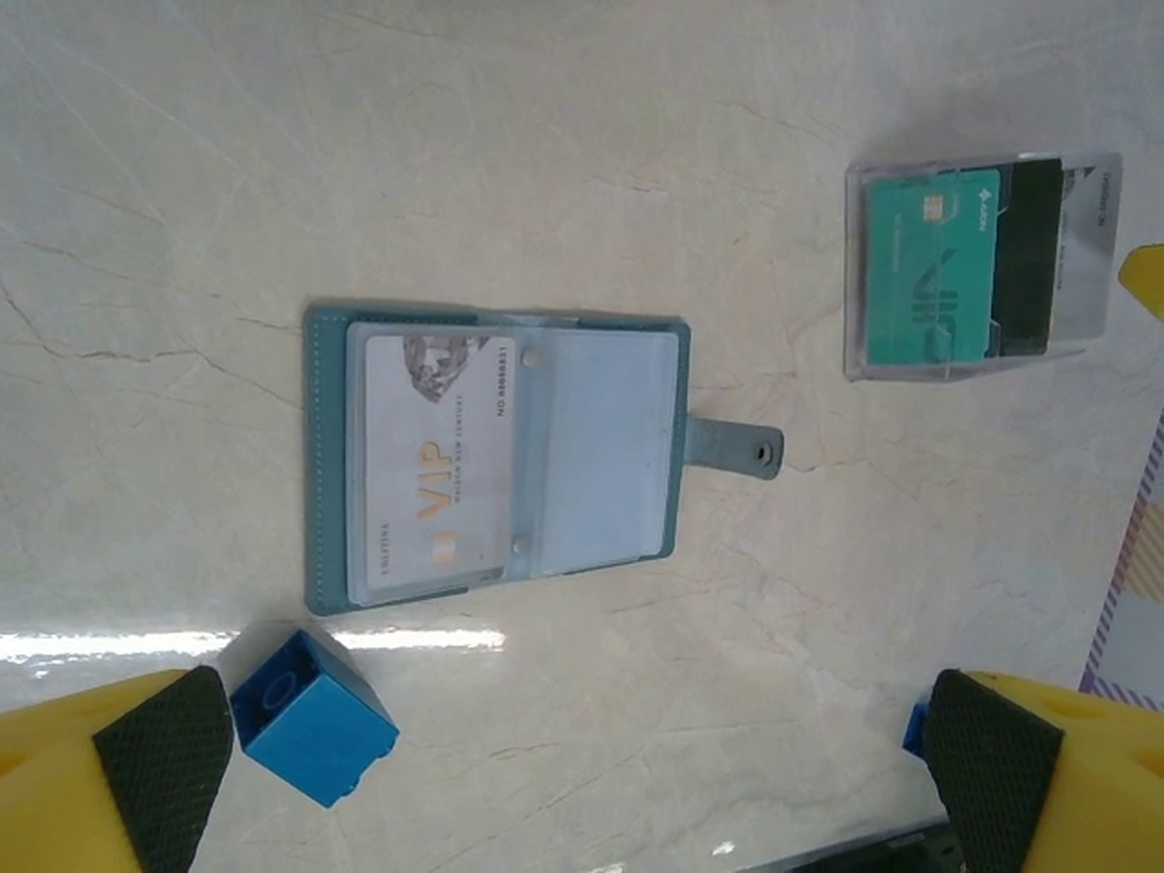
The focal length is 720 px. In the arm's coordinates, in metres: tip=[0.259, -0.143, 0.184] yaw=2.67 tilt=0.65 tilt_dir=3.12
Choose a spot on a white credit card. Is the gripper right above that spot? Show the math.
White credit card: pixel (439, 391)
Spot straight below the gripper: (280, 469)
Gap right in the picture ≈ 0.050 m
Gap up in the picture ≈ 0.023 m
Picture right, in the arm's axes = (cos(yaw), sin(yaw)) = (cos(2.67), sin(2.67)) = (-0.891, 0.454)
Picture up, in the arm's axes = (-sin(yaw), cos(yaw)) = (-0.454, -0.891)
Move = gap right · picture right + gap up · picture up = 0.050 · (-0.891, 0.454) + 0.023 · (-0.454, -0.891) = (-0.055, 0.002) m
Goal = tip + move = (0.259, -0.143) + (-0.055, 0.002) = (0.204, -0.141) m
Distance to move = √((-0.055)² + 0.002²) = 0.055 m
Lined up (within 0.02 m)? 0.055 ≥ 0.02, so no
